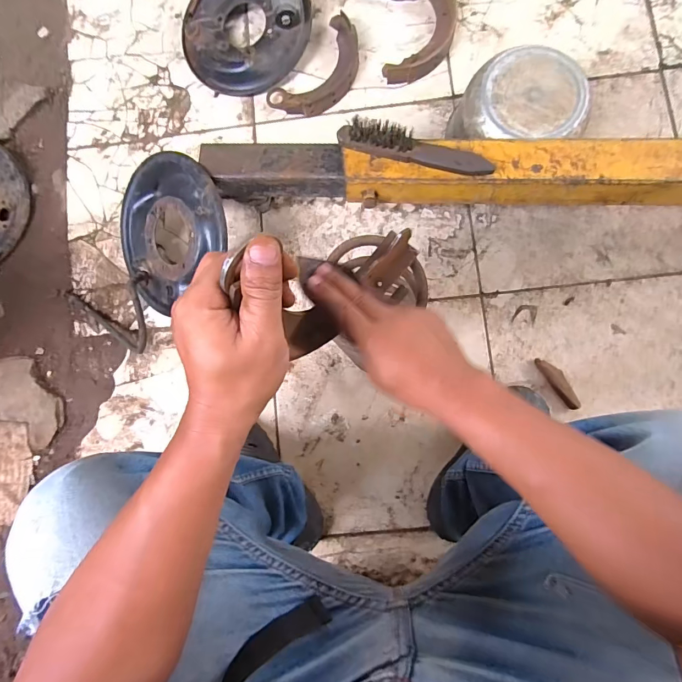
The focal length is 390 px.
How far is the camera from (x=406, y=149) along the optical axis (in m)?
0.569

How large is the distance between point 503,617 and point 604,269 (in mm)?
642

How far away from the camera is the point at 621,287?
2.339 ft

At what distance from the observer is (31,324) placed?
78.1 cm

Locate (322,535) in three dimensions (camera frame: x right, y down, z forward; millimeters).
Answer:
(-33, 340, 685)

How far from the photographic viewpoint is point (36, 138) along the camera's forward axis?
0.818 meters

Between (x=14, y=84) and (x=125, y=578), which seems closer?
(x=125, y=578)

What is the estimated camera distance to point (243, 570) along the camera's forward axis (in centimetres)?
32.9

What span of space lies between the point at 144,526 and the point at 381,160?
551 mm

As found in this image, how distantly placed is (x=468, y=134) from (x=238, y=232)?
45.0 cm

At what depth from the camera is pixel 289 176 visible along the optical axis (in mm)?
614

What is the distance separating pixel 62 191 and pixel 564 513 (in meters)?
1.001

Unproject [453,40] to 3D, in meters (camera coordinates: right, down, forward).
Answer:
(0.224, -0.596, 0.781)

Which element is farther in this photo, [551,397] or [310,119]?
[310,119]

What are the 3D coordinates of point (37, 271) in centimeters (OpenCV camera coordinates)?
(-60.2, -13.7, 77.9)

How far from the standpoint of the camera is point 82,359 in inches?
30.55

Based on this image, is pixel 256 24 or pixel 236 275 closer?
pixel 236 275

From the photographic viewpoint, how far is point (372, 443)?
0.712m

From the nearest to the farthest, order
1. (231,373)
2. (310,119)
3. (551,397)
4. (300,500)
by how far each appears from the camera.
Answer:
(231,373) < (300,500) < (551,397) < (310,119)

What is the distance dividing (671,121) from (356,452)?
2.799ft

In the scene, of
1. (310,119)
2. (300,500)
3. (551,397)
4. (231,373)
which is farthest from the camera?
(310,119)

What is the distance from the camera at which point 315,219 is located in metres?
0.765

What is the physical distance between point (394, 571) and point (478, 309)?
48.5 centimetres
